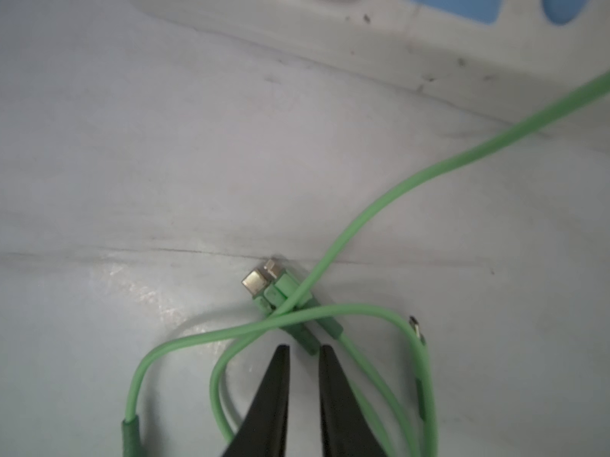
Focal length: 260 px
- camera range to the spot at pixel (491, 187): 10.2 centimetres
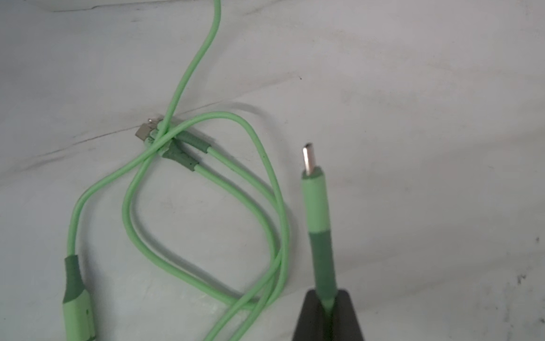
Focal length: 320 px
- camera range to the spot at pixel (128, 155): 20.3 centimetres
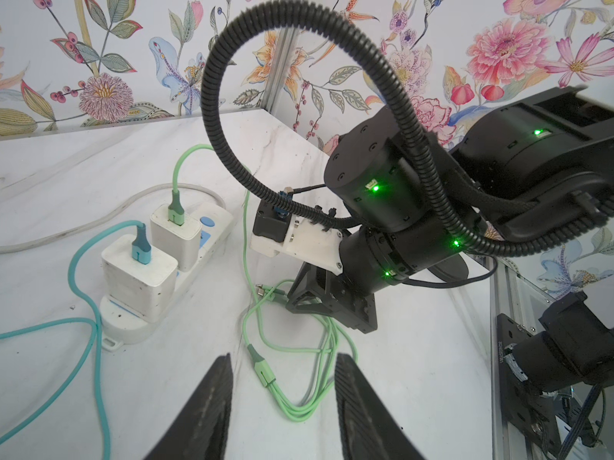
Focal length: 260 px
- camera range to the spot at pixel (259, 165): 53.6 centimetres
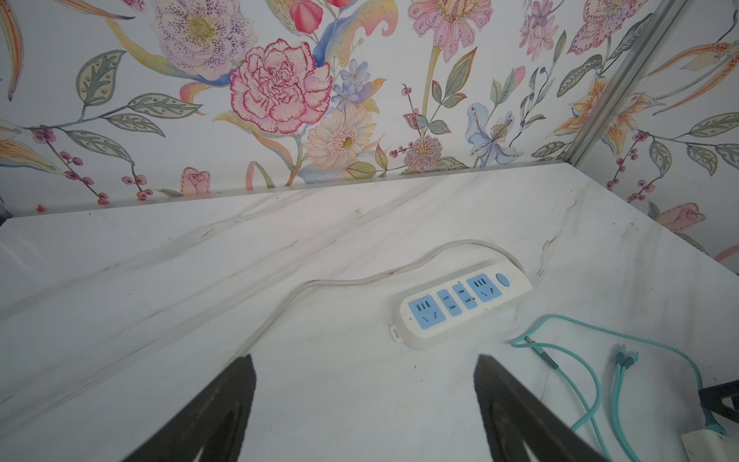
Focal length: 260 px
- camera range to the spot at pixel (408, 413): 25.4 centimetres
